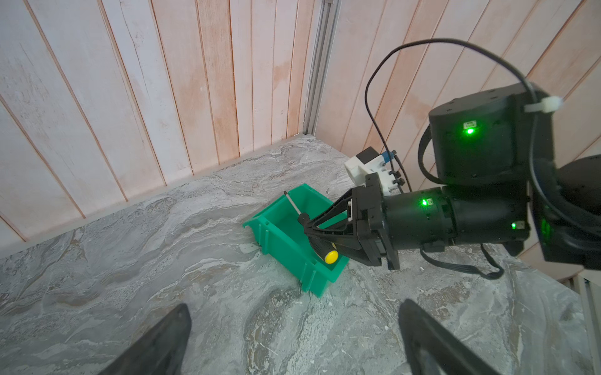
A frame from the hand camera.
1. Guess how far the green bin at [282, 234] is from the lens.
~12.1 in
2. Is the spot at [456, 145] more than 10 in from where the picture was taken? Answer yes or no.
No
3. Give me the depth of the spot at [123, 134].
~14.5 in
4. Distance of the spot at [248, 60] from the lens?
~18.2 in
5. the spot at [475, 13] vs the spot at [502, 340], which is further away
The spot at [475, 13]
6. Of the spot at [100, 322] and the spot at [332, 127], which one is farther from the camera?
The spot at [332, 127]
7. From the green bin at [282, 234], how far is the spot at [456, 145]?
~8.9 in
8. how far the spot at [100, 322] from the spot at [475, 13]
~29.5 in
